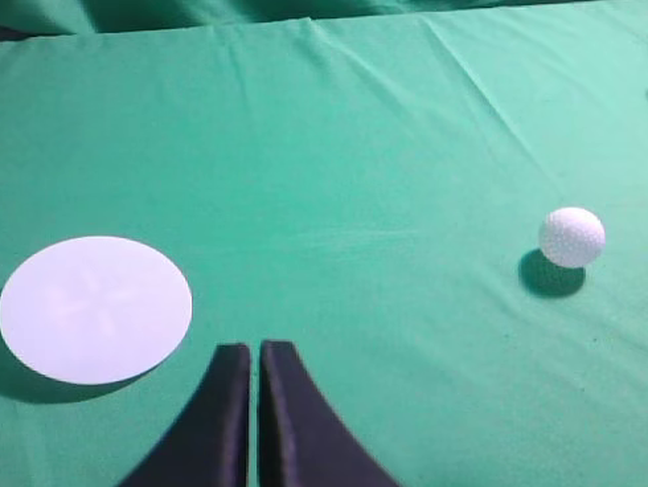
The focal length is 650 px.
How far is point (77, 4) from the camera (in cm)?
71.2
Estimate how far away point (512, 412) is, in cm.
36.0
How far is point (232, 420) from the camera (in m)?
0.09
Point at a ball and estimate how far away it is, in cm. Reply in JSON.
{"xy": [570, 230], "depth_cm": 41.8}
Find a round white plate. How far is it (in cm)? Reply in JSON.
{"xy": [94, 309], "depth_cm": 40.6}
